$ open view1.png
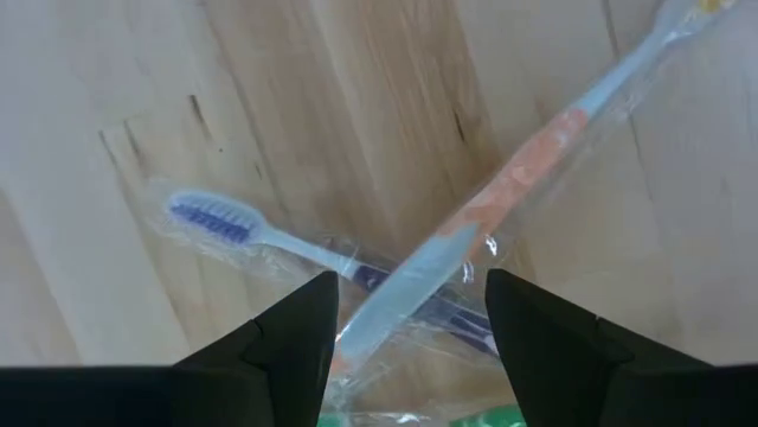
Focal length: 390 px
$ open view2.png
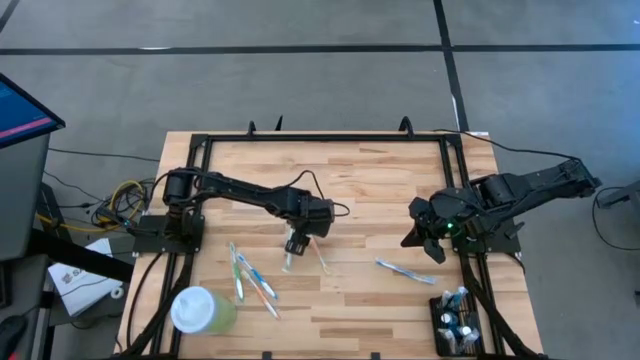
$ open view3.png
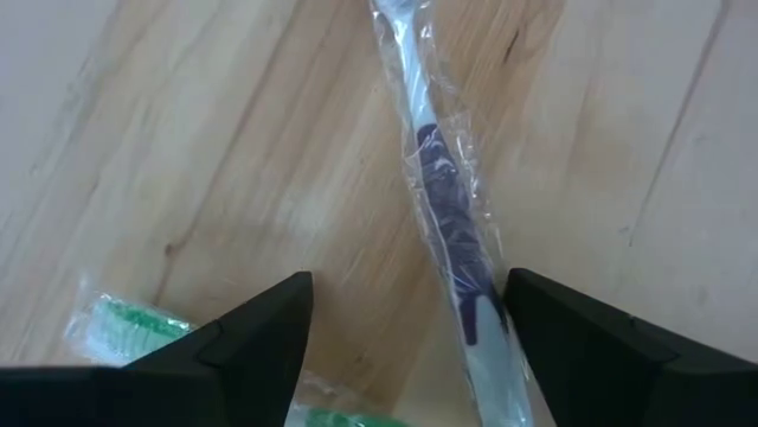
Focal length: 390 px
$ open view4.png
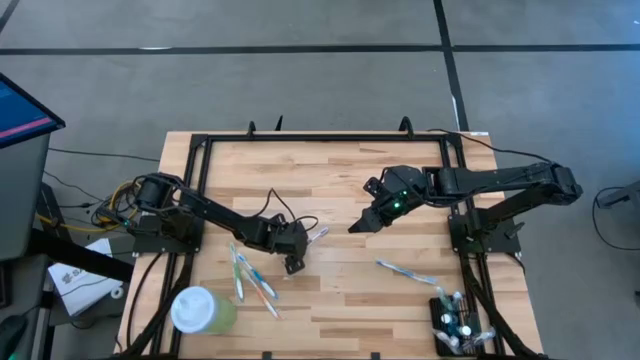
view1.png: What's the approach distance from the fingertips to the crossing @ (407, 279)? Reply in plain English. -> Only counting the approach direction, the crossing @ (407, 279) is forward of the fingertip plane by 1.2 cm.
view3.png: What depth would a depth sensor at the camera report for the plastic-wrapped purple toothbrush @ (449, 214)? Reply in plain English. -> In camera coordinates, the plastic-wrapped purple toothbrush @ (449, 214) has a depth of 9.9 cm.
